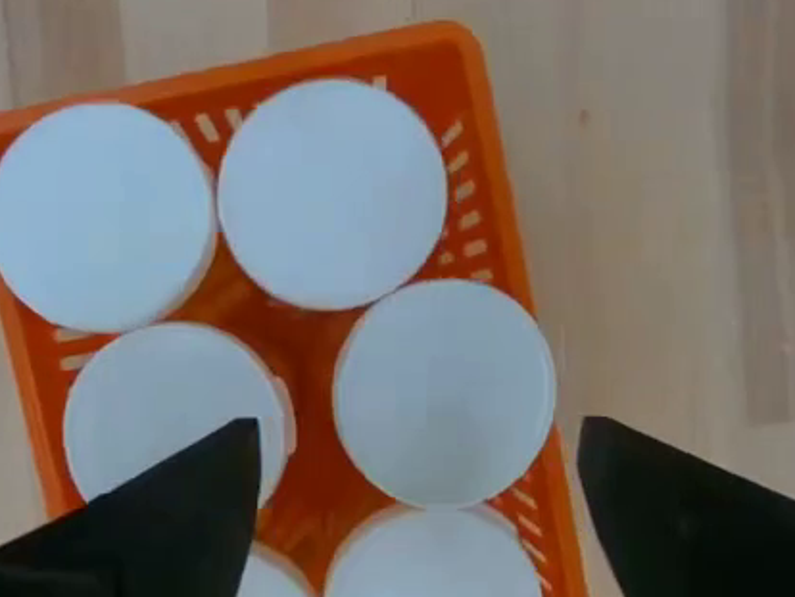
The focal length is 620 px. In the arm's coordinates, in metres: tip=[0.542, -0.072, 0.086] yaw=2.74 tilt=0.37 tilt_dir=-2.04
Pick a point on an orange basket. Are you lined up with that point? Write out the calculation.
Orange basket: at (231, 73)
Where the gripper would land: (419, 437)
Offset right in the image ≈ -0.039 m
Offset up in the image ≈ 0.076 m
Image right, in the arm's axes = (cos(yaw), sin(yaw)) = (cos(2.74), sin(2.74)) = (-0.920, 0.391)
Image up, in the arm's axes = (-sin(yaw), cos(yaw)) = (-0.391, -0.920)
Move = offset right × image right + offset up × image up = -0.039 × (-0.920, 0.391) + 0.076 × (-0.391, -0.920) = (0.006, -0.085) m
New position = tip + move = (0.542, -0.072) + (0.006, -0.085) = (0.548, -0.157) m
Distance to move = √(0.006² + (-0.085)²) = 0.085 m
Lined up (within 0.02 m)? 0.085 ≥ 0.02, so no
